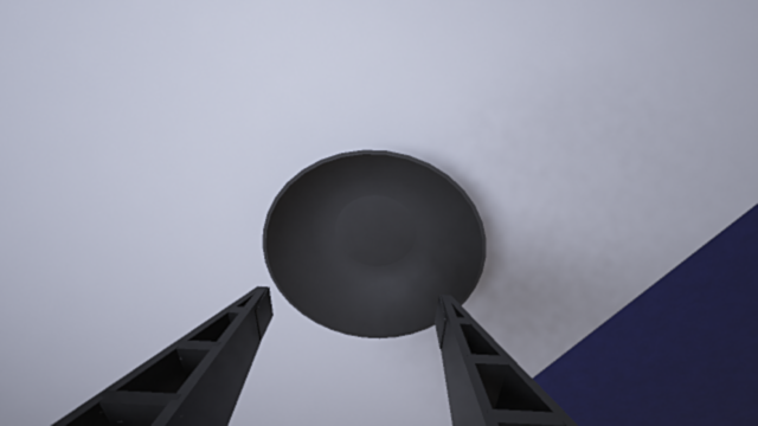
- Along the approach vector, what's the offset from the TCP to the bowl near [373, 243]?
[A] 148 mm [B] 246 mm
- A
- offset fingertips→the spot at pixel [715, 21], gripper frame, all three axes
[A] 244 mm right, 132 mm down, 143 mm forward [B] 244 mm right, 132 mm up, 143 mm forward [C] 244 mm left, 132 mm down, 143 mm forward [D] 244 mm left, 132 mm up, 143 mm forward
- B
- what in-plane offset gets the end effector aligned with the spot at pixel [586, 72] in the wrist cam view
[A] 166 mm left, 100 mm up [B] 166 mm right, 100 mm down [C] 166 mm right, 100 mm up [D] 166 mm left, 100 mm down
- C
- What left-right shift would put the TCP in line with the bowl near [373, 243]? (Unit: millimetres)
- 3 mm right
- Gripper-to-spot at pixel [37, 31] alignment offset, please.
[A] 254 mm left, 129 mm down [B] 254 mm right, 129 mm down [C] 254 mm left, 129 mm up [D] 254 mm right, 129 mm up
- C
